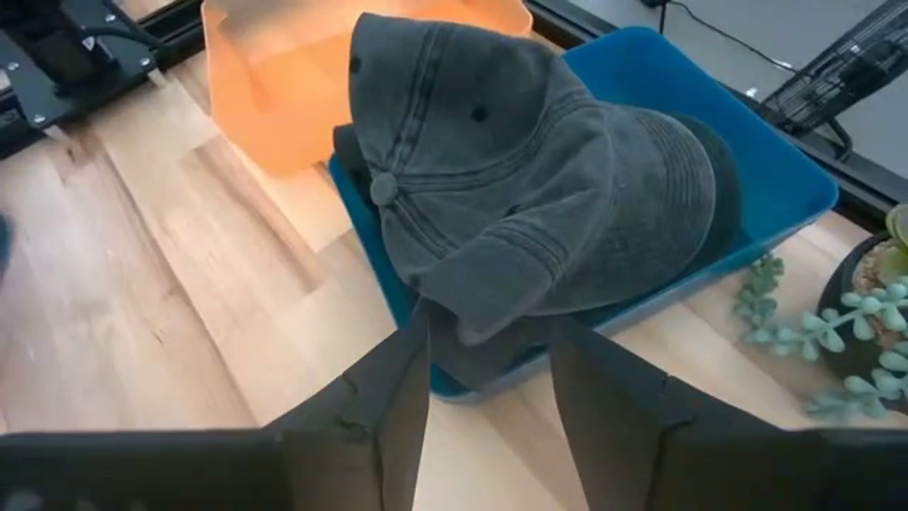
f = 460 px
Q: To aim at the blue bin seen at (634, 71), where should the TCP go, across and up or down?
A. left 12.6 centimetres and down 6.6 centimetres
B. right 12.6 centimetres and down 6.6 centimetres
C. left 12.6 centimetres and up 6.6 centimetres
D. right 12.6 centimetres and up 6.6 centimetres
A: D
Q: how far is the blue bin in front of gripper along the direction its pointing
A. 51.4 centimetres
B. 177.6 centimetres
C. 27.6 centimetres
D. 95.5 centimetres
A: C
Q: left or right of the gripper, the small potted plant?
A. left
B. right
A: B
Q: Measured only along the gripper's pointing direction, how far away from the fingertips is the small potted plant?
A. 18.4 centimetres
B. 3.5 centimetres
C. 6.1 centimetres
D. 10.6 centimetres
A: D
